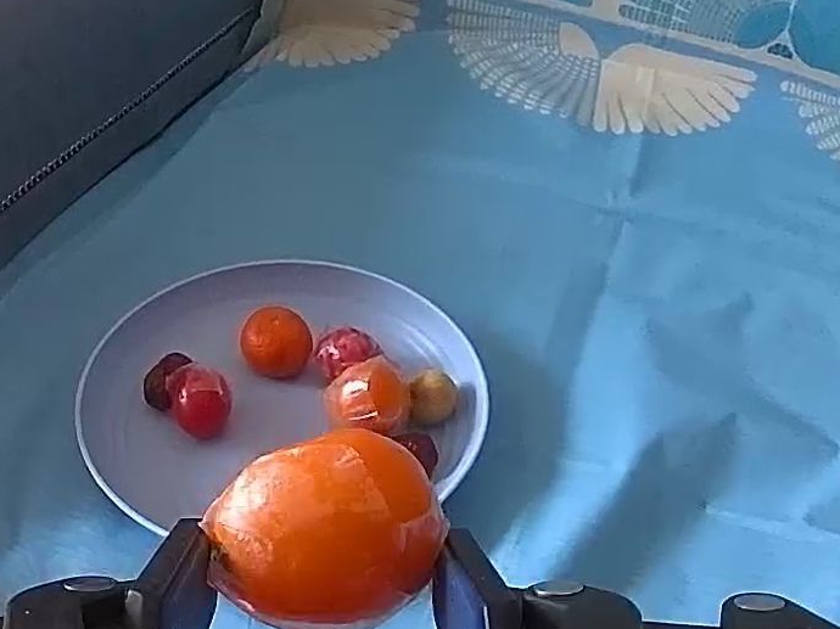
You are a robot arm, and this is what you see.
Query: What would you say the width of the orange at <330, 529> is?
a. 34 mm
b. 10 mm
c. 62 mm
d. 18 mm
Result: a
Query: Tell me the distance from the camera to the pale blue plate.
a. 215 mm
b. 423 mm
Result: b
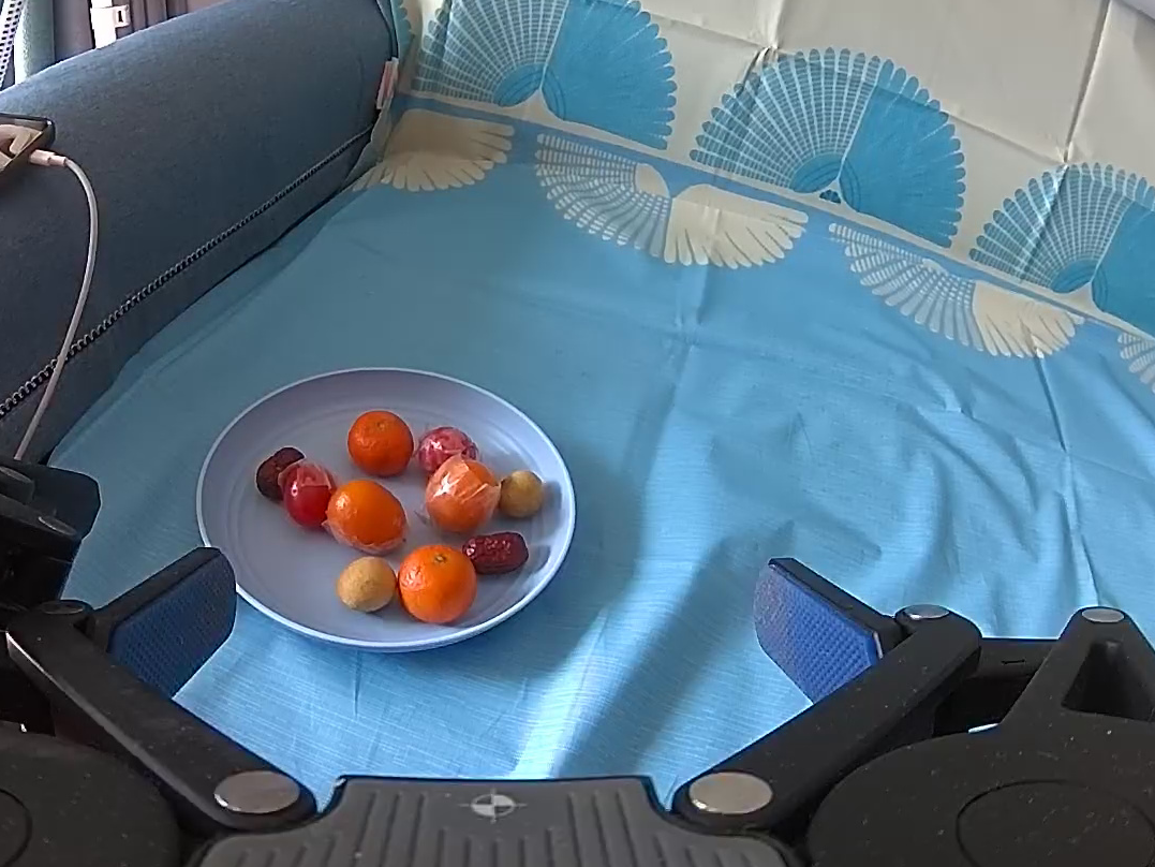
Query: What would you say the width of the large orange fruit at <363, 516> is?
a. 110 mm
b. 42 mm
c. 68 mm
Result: b
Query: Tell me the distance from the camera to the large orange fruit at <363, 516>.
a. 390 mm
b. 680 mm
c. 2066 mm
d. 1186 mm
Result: a
